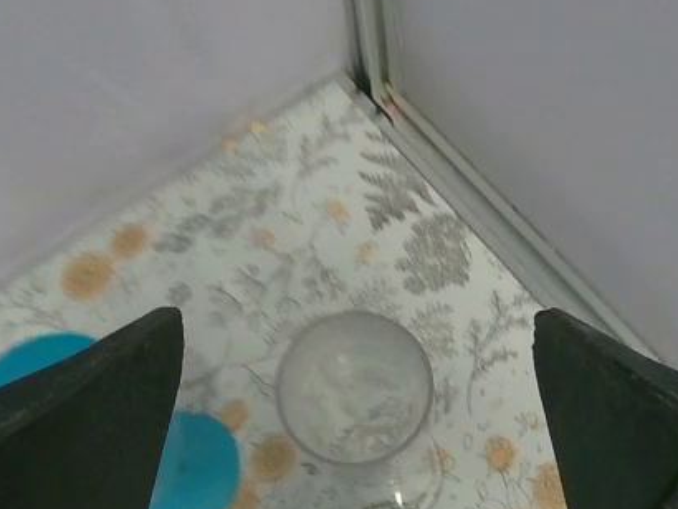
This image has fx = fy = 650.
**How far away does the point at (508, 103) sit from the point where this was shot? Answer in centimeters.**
44.3

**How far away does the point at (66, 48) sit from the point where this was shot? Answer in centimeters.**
40.0

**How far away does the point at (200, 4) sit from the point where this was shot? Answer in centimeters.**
43.3

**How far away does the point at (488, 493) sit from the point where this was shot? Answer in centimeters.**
39.2

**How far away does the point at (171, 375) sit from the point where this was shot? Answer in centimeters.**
14.5

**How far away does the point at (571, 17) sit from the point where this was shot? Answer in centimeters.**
33.6

